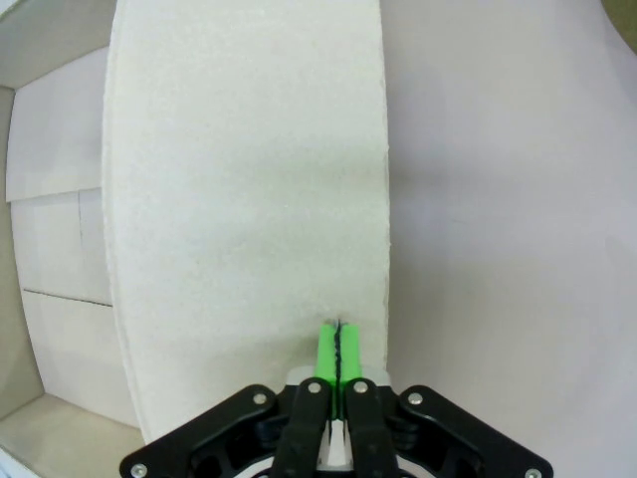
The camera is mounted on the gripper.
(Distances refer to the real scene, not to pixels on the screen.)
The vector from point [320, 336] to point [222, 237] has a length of five centimetres.
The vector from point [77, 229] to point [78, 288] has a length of five centimetres.
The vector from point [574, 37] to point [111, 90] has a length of twenty-nine centimetres.
